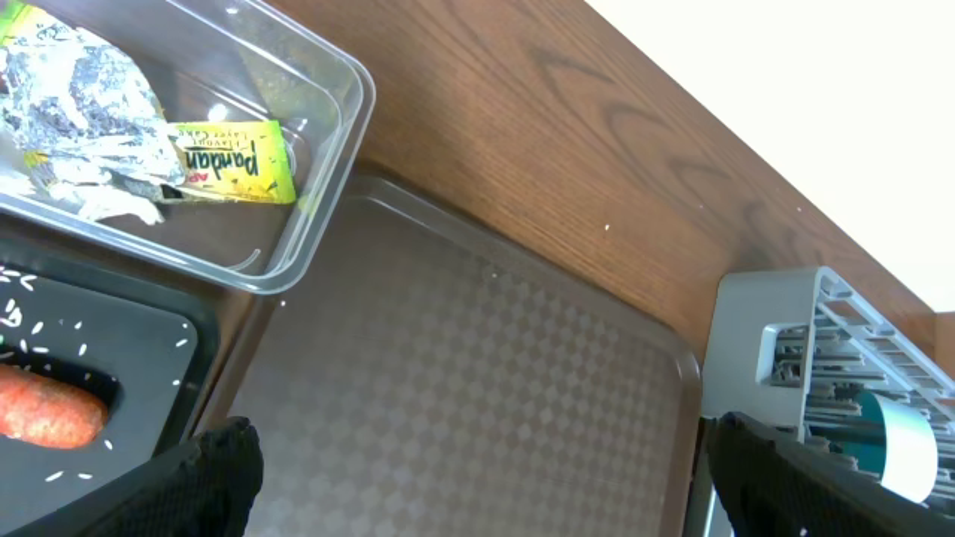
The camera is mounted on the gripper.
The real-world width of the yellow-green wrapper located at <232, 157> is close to 6 centimeters.
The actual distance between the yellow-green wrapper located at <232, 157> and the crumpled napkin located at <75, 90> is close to 8 centimeters.
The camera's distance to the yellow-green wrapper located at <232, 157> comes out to 30 centimeters.
